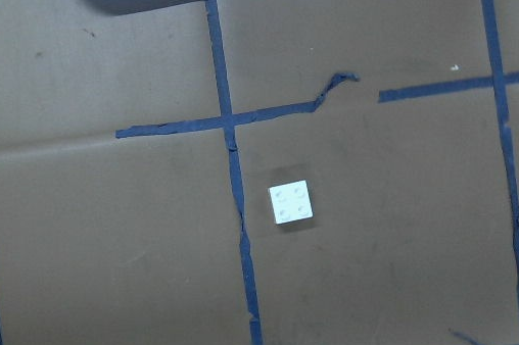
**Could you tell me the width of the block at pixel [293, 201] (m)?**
0.033 m

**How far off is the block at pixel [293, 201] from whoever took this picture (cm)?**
40.8 cm

